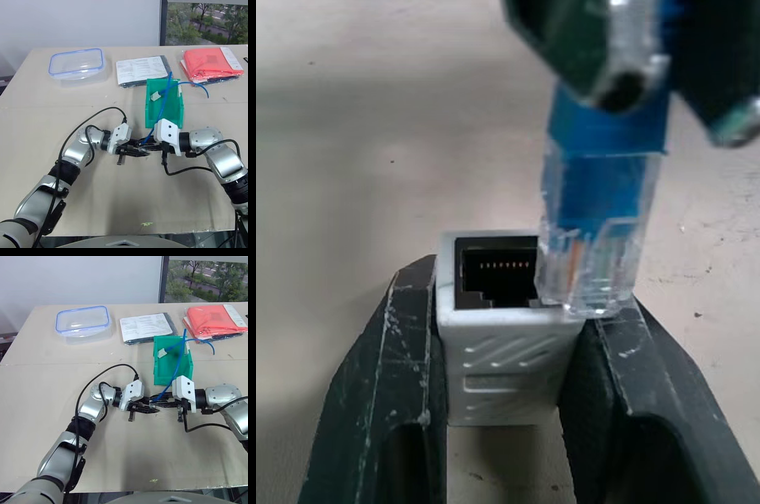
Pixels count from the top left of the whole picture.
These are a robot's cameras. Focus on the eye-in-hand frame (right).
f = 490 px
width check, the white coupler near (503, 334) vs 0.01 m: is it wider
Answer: Yep
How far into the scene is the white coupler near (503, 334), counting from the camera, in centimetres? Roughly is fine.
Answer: Approximately 7 cm
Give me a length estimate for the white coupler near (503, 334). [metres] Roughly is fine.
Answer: Approximately 0.03 m
